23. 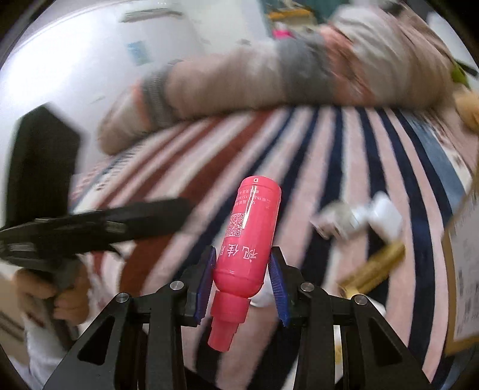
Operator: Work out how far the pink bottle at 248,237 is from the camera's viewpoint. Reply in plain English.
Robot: It's about 107 mm away.
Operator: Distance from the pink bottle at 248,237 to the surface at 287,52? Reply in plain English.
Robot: ~546 mm
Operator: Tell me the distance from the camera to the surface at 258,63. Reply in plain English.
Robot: That's 422 mm.
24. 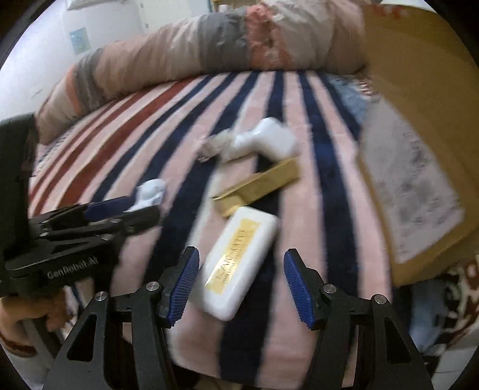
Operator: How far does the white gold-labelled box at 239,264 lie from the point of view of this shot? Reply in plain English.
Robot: It's roughly 114 mm from the lens.
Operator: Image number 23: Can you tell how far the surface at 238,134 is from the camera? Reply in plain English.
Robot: Roughly 449 mm from the viewpoint.
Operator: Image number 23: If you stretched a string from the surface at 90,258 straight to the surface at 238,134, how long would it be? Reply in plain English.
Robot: Looks like 456 mm.
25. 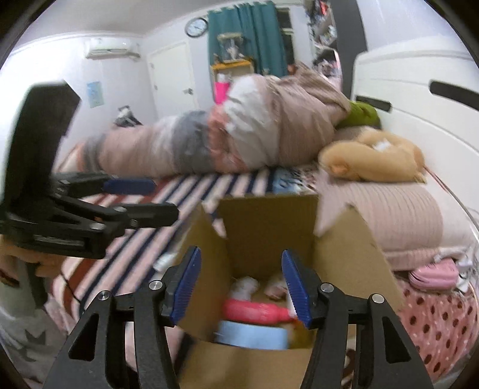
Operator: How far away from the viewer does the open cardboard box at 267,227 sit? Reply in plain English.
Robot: Maybe 240 mm.
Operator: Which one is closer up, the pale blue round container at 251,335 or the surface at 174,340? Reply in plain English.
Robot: That's the pale blue round container at 251,335.
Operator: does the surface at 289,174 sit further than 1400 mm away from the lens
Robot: No.
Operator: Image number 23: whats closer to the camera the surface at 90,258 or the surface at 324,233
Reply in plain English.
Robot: The surface at 324,233 is closer to the camera.
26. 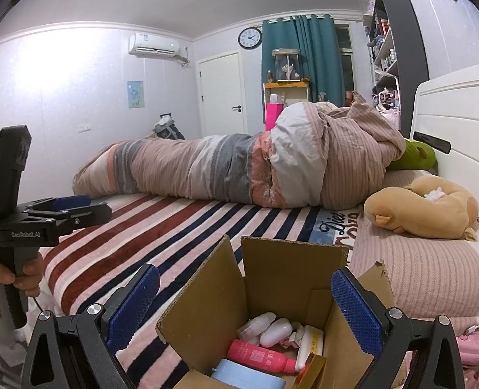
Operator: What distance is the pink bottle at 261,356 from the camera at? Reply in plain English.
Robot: Maybe 206 mm.
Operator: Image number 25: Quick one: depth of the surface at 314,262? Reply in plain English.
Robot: Roughly 228 mm.
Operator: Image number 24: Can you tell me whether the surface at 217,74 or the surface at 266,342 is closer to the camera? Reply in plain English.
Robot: It's the surface at 266,342.
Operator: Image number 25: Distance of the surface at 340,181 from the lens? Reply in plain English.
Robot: It's 420 mm away.
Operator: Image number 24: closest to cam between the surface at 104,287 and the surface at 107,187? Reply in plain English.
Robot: The surface at 104,287 is nearer the lens.
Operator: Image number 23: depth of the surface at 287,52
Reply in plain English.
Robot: Close to 381 mm.
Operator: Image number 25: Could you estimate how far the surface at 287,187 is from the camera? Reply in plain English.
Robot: I'd say 567 mm.
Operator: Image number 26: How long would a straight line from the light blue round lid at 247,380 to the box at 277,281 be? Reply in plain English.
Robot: They're about 134 mm apart.
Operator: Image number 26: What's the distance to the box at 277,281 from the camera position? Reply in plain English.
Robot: It's roughly 248 mm from the lens.
